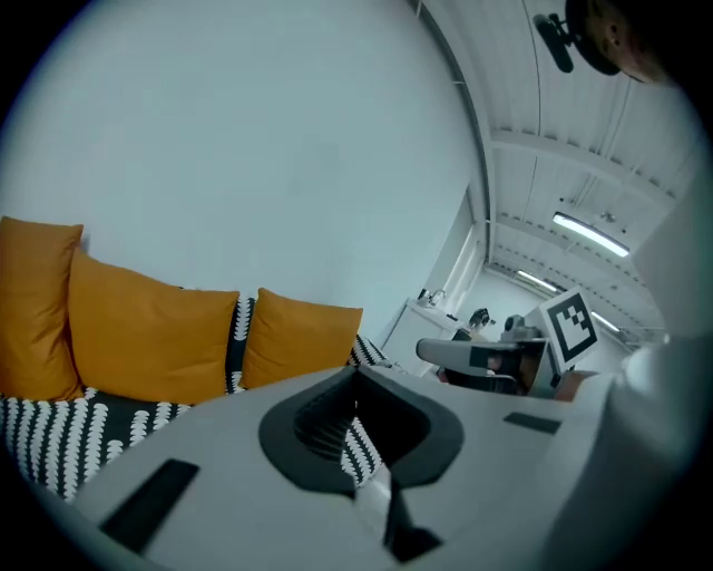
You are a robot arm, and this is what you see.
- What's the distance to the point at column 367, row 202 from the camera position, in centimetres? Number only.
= 79.1
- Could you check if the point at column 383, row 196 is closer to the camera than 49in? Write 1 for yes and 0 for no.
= 1
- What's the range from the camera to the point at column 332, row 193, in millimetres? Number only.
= 655
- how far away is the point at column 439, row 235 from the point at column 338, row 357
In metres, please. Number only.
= 1.446
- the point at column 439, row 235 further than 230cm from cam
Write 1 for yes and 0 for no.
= 0
